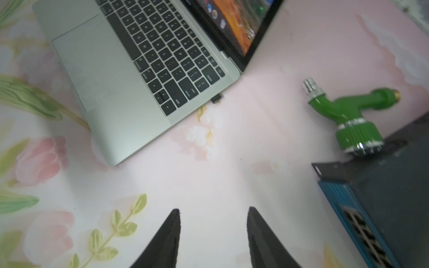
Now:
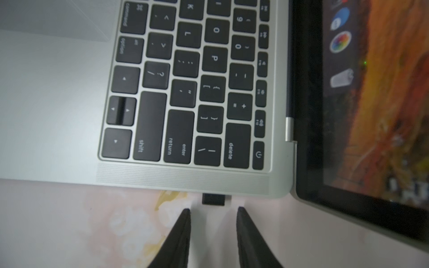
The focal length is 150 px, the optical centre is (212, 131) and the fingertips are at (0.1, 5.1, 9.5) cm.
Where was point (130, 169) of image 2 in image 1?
[179, 111]
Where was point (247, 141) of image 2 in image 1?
[212, 70]
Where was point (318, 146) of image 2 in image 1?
[236, 51]
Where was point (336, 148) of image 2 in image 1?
[238, 46]
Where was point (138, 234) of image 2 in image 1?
[199, 134]
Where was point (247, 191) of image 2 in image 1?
[225, 85]
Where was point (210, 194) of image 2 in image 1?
[213, 97]
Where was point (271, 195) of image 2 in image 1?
[234, 80]
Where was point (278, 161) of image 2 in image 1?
[228, 67]
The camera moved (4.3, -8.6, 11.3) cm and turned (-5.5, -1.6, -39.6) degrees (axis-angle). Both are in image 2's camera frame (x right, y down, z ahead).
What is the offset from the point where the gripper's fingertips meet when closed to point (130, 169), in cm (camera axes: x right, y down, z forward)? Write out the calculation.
Same point in image 1: (179, 111)
Lens distortion: small
Corrected for the turn = (179, 111) rotated by (5.5, 1.6, 39.6) degrees = (208, 82)
Shift in y = 82 - 169 = -87 px
Pixels from centre = 82 - 131 = -49 px
Depth = (focal length · move down - pixels from centre · move ahead) / shift = (150 · (-8.6) - (-49) · 11.3) / (-87) = (-1290 - (-553.7)) / (-87) = -736.3 / (-87) = 8.5 cm
Right of the camera = (x - centre x) · depth / focal length = (130 - 212) · 8.5 / 150 = -4.6 cm
Down from the camera = (y - centre y) · depth / focal length = (169 - 131) · 8.5 / 150 = 2.2 cm
Offset = (right, down, depth) - fingertips = (-4.6, 2.2, 8.5) - (0.1, 5.1, 9.5) = (-4.7, -2.9, -1.0) cm
Would the fingertips close on that exact spot? no
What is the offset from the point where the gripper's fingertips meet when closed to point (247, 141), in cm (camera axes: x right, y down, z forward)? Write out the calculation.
Same point in image 1: (212, 70)
Lens distortion: small, but non-square pixels can throw off triangulation
Estimated depth ≈ 9.7 cm
Right of the camera = (x - centre x) · depth / focal length = (247 - 212) · 9.7 / 150 = 2.3 cm
Down from the camera = (y - centre y) · depth / focal length = (141 - 131) · 9.7 / 150 = 0.6 cm
Offset = (right, down, depth) - fingertips = (2.3, 0.6, 9.7) - (0.1, 5.1, 9.5) = (2.2, -4.5, 0.2) cm
Would the fingertips close on that exact spot? no
